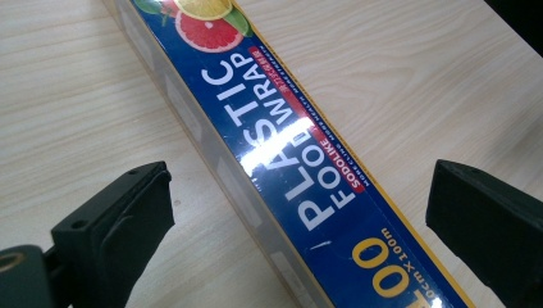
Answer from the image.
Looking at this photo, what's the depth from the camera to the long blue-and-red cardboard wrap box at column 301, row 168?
It's about 115 millimetres away.

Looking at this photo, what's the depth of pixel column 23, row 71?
It's about 155 millimetres away.

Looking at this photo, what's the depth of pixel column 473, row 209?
It's about 73 millimetres away.

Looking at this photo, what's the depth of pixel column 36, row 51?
It's about 162 millimetres away.

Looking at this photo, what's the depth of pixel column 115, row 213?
It's about 65 millimetres away.

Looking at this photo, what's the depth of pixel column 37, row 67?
It's about 158 millimetres away.

